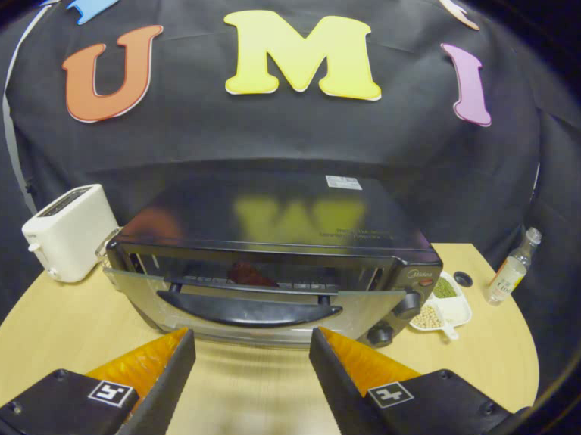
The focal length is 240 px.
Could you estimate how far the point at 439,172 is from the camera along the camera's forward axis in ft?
1.88

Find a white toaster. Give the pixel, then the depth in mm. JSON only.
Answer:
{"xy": [70, 232], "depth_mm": 329}

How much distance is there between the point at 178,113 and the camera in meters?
0.47

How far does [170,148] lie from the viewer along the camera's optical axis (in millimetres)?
506

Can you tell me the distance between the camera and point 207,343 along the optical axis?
0.952ft

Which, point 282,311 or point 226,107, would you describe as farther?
point 226,107

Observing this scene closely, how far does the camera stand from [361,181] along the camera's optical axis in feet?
1.25

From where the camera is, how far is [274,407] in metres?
0.20

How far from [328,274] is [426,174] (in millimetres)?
447

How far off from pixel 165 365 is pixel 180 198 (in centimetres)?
25.7

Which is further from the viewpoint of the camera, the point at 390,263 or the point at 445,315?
the point at 445,315

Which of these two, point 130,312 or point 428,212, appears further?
point 428,212

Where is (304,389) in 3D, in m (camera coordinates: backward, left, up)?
(-0.232, -0.028, -0.247)

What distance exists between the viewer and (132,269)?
8.60 inches

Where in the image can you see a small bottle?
[512, 267]

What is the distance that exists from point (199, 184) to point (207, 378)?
31.9 centimetres

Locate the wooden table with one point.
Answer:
[60, 333]

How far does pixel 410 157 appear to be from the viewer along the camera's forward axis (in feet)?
1.82

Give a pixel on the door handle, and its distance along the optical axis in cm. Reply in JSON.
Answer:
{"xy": [250, 311], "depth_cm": 17.1}

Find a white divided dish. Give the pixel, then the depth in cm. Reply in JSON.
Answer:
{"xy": [445, 304], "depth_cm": 34.9}

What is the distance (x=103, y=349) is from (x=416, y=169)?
798mm

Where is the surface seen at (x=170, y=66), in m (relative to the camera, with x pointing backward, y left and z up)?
(-0.411, 0.258, 0.425)
